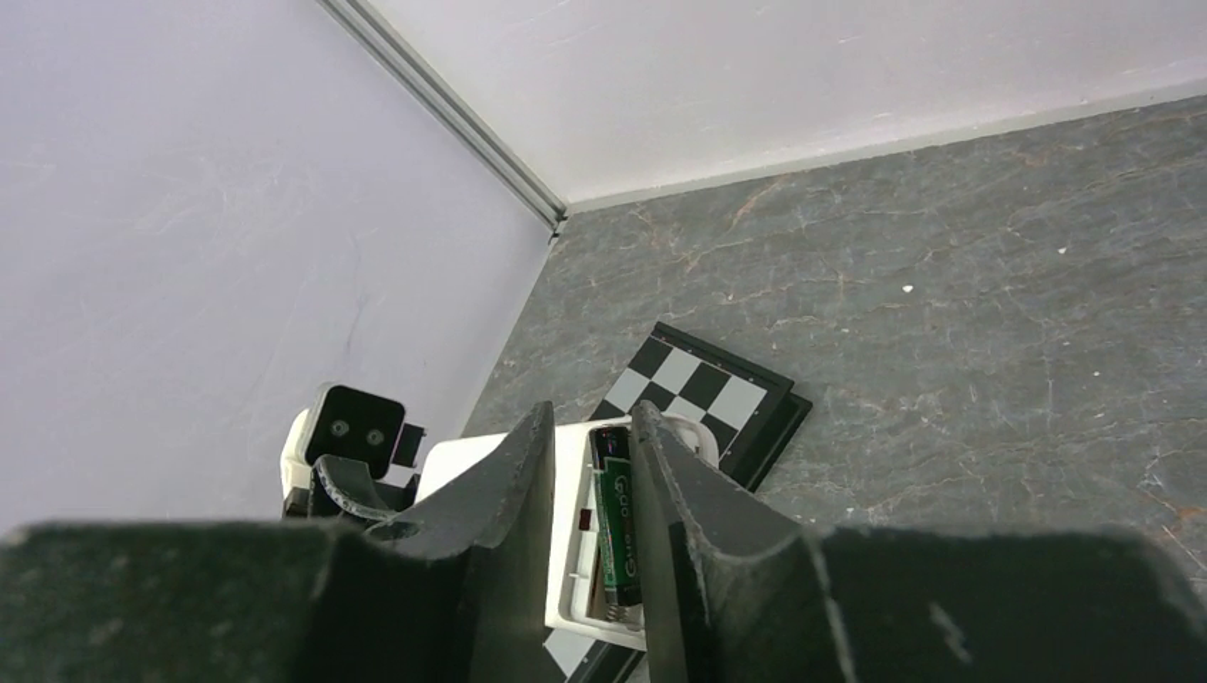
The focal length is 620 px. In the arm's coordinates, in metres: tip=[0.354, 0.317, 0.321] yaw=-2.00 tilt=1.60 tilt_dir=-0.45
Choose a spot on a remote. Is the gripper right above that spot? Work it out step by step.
Remote: pixel (574, 527)
Going straight down, the gripper lands at: (620, 433)
Gap right in the picture ≈ -0.019 m
Gap up in the picture ≈ -0.019 m
Picture right, in the arm's axes = (cos(yaw), sin(yaw)) = (cos(-2.00), sin(-2.00)) = (-0.416, -0.909)
Picture up, in the arm's axes = (-sin(yaw), cos(yaw)) = (0.909, -0.416)
Move = gap right * picture right + gap up * picture up = -0.019 * (-0.416, -0.909) + (-0.019) * (0.909, -0.416) = (-0.009, 0.025) m
Target = tip + move = (0.354, 0.317) + (-0.009, 0.025) = (0.345, 0.342) m
Length of the move = sqrt((-0.009)^2 + 0.025^2) = 0.027 m
Lined up (within 0.02 m)? 0.027 >= 0.02, so no
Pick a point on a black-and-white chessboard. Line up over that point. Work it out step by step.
Black-and-white chessboard: pixel (712, 392)
Going straight down, the gripper lands at: (620, 433)
Gap right in the picture ≈ -0.083 m (measured parallel to the ground, though from here the point appears right of the landing spot)
Gap up in the picture ≈ 0.204 m
Picture right, in the arm's axes = (cos(yaw), sin(yaw)) = (cos(-2.00), sin(-2.00)) = (-0.416, -0.909)
Picture up, in the arm's axes = (-sin(yaw), cos(yaw)) = (0.909, -0.416)
Move = gap right * picture right + gap up * picture up = -0.083 * (-0.416, -0.909) + 0.204 * (0.909, -0.416) = (0.220, -0.009) m
Target = tip + move = (0.354, 0.317) + (0.220, -0.009) = (0.574, 0.308) m
Length of the move = sqrt(0.220^2 + (-0.009)^2) = 0.220 m
Already lined up (within 0.02 m)? 0.220 >= 0.02, so no
